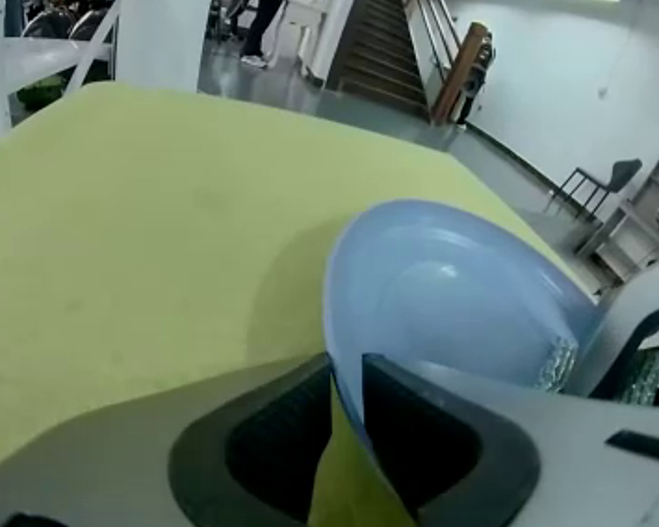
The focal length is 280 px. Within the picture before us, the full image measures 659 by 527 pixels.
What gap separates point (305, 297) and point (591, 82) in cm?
410.0

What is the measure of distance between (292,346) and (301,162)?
0.205 metres

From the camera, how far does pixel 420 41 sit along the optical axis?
10.363ft

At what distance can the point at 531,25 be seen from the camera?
245.8cm

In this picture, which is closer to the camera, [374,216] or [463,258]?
[374,216]

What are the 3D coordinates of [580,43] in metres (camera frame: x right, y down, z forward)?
(3.044, -2.553, 1.986)

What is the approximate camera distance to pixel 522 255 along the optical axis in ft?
0.662

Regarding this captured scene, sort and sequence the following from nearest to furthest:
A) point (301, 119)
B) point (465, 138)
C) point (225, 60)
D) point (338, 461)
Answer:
point (338, 461) < point (301, 119) < point (225, 60) < point (465, 138)

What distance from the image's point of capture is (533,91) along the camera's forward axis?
273.1 cm

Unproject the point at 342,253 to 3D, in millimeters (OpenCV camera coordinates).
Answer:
(7, -5, 147)

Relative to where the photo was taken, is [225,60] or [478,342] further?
[225,60]

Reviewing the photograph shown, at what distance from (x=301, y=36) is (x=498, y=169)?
2901mm

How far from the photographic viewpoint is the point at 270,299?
0.535 ft

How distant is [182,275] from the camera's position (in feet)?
0.498

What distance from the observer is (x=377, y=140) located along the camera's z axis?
0.409m

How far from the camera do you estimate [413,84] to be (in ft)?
9.854

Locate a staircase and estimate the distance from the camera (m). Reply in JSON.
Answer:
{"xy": [383, 41], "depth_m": 2.892}

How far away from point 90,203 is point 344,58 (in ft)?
9.613
